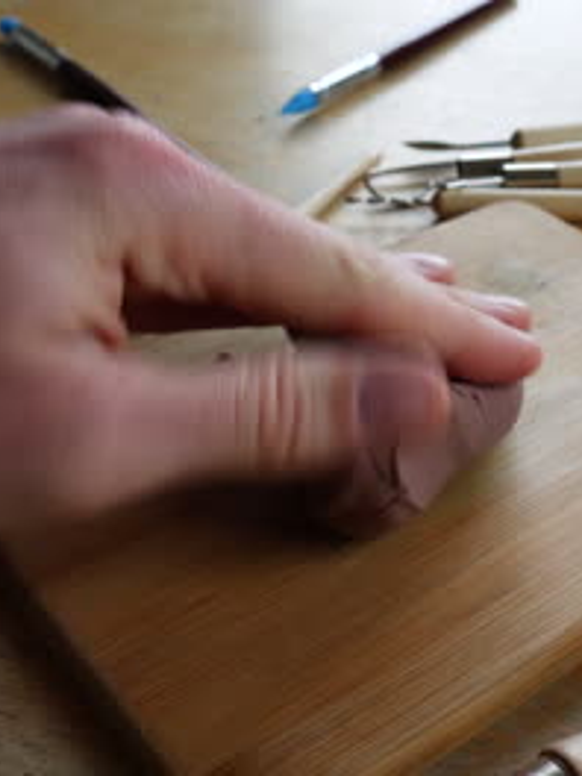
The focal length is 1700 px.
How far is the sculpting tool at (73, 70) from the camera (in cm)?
66.8
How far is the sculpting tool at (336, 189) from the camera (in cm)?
60.1
